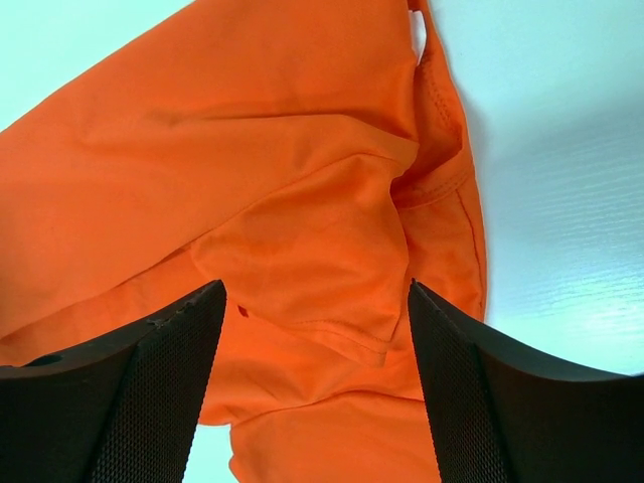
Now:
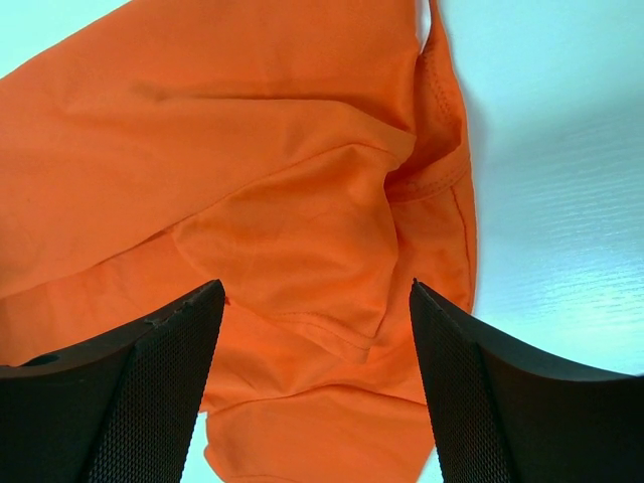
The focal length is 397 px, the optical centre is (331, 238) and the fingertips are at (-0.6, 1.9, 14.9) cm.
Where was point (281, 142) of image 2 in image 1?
[290, 156]
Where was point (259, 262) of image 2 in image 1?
[274, 273]
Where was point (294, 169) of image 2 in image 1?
[304, 181]
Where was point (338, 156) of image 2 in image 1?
[345, 166]
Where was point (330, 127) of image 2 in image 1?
[336, 139]
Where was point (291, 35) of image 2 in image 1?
[294, 55]
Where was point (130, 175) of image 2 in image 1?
[147, 197]
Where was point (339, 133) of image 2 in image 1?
[344, 144]
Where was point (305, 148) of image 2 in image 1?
[313, 161]
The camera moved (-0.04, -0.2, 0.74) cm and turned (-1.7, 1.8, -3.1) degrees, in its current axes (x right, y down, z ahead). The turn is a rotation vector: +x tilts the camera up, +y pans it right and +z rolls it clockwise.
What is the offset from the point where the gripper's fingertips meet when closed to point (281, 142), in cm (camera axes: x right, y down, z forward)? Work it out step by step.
In image 1: (290, 156)
Lens distortion: small
Corrected for the turn = (290, 156) rotated by (1.7, -1.8, 3.1) degrees = (282, 141)
Disparity in x = 282 − 281 = 1 px, too small to triangulate
Depth ≈ 22.2 cm
Right of the camera = (x − centre x) × depth / focal length = (281 − 331) × 22.2 / 397 = -2.8 cm
Down from the camera = (y − centre y) × depth / focal length = (142 − 238) × 22.2 / 397 = -5.4 cm
From the fingertips = (right, down, depth) − fingertips = (-2.8, -5.4, 22.2) − (-0.6, 1.9, 14.9) = (-2.2, -7.3, 7.3) cm
Would closing now pinch that exact spot? no
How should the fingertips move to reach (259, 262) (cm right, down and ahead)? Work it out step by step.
In image 1: (274, 273)
Lens distortion: small
Corrected for the turn = (274, 273) rotated by (1.7, -1.8, 3.1) degrees = (260, 258)
Disparity in y = 258 − 262 = -4 px, too small to triangulate
Depth ≈ 24.1 cm
Right of the camera = (x − centre x) × depth / focal length = (259 − 331) × 24.1 / 397 = -4.4 cm
Down from the camera = (y − centre y) × depth / focal length = (262 − 238) × 24.1 / 397 = 1.5 cm
From the fingertips = (right, down, depth) − fingertips = (-4.4, 1.5, 24.1) − (-0.6, 1.9, 14.9) = (-3.8, -0.4, 9.2) cm
Would closing now pinch that exact spot? no
